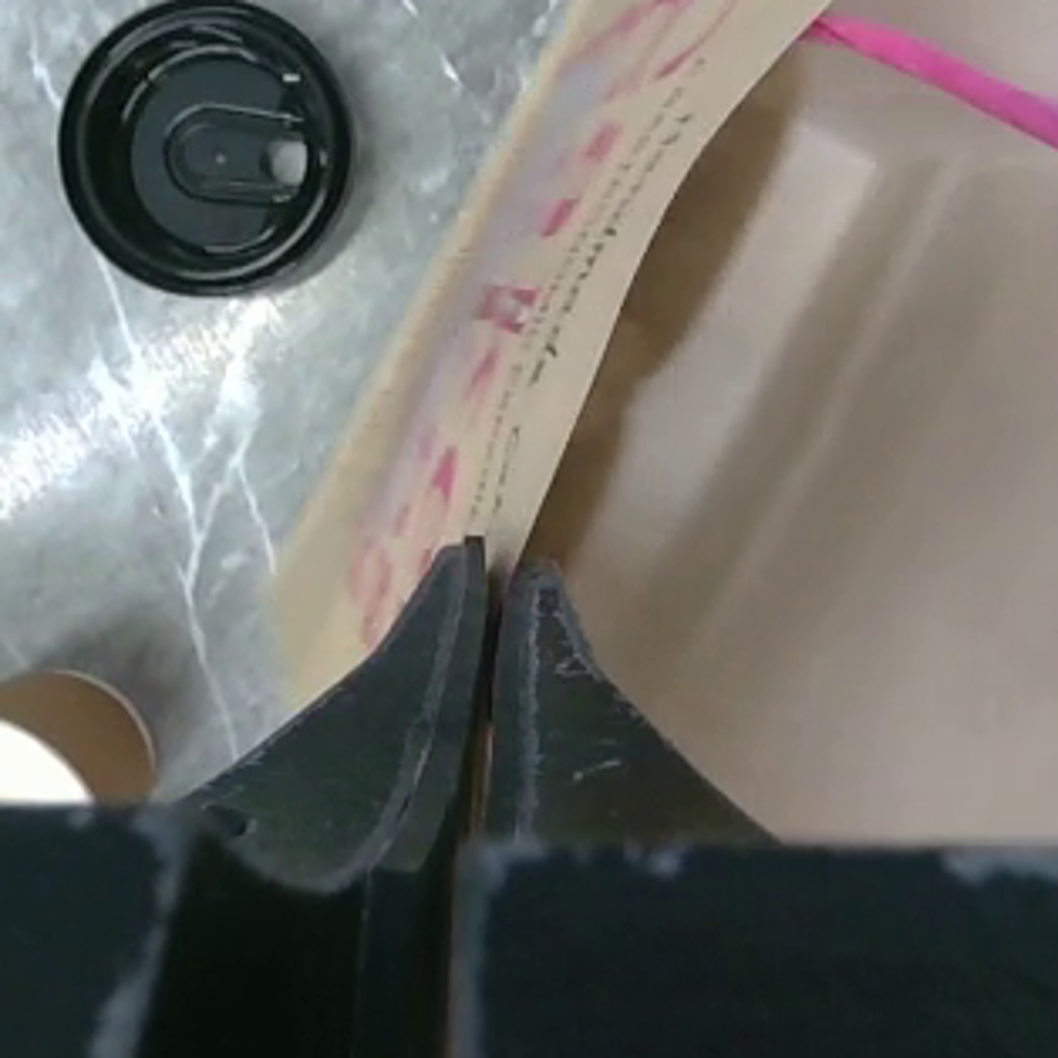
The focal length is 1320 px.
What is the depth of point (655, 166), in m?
0.152
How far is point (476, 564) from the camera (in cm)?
13.5
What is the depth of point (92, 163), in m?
0.402
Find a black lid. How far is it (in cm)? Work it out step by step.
Pixel: (203, 136)
Edges: (101, 42), (309, 250)
Size in the image = √((309 - 101)² + (250 - 42)²) = 294 px
Physical size ≈ 8.8 cm
Depth = focal length · physical size / size in the image = 1320 · 8.8 / 294 = 39.5 cm
